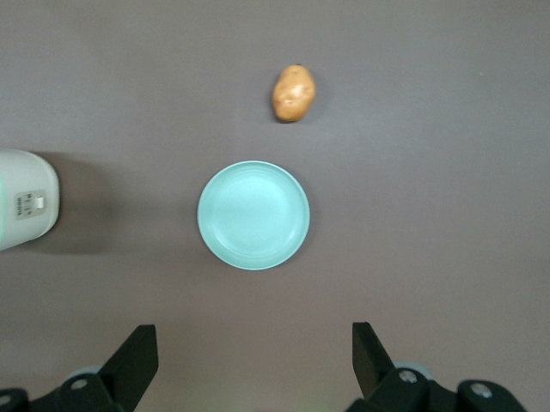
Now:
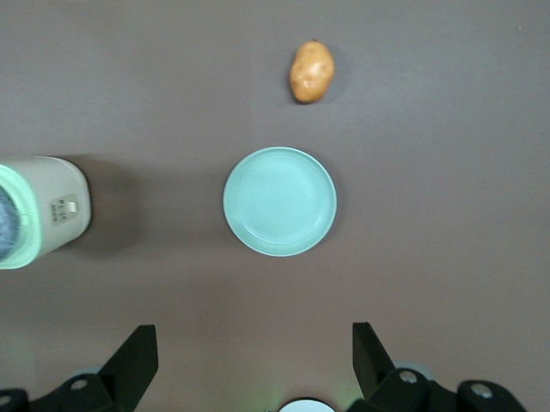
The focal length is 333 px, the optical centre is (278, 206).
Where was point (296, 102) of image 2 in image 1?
[276, 120]
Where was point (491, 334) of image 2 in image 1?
[451, 361]
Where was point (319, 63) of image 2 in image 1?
[301, 85]
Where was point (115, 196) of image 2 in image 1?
[87, 197]
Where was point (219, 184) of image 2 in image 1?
[195, 194]
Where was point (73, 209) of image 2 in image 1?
[40, 205]
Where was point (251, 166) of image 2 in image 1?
[228, 177]
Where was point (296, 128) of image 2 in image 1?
[275, 145]
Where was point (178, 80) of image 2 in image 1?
[164, 88]
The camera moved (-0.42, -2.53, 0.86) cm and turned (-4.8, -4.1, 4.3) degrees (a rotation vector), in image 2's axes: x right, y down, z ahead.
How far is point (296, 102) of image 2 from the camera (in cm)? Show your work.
In image 1: (276, 120)
Lens distortion: small
Corrected for the turn = (276, 120) rotated by (4.8, 4.1, -4.3) degrees = (292, 89)
Parallax in y = 89 - 102 = -13 px
Pixels from centre = 89 - 206 = -117 px
Depth = (focal length · move down - pixels from centre · move ahead) / parallax = (333 · (-2.53) - (-117) · 0.86) / (-13) = (-842.49 - (-100.62)) / (-13) = -741.87 / (-13) = 57.1 cm
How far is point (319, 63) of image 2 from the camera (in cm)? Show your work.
In image 1: (301, 85)
Lens distortion: small
Corrected for the turn = (301, 85) rotated by (4.8, 4.1, -4.3) degrees = (316, 49)
Parallax in y = 49 - 63 = -14 px
Pixels from centre = 49 - 206 = -157 px
Depth = (focal length · move down - pixels from centre · move ahead) / parallax = (333 · (-2.53) - (-157) · 0.86) / (-14) = (-842.49 - (-135.02)) / (-14) = -707.47 / (-14) = 50.5 cm
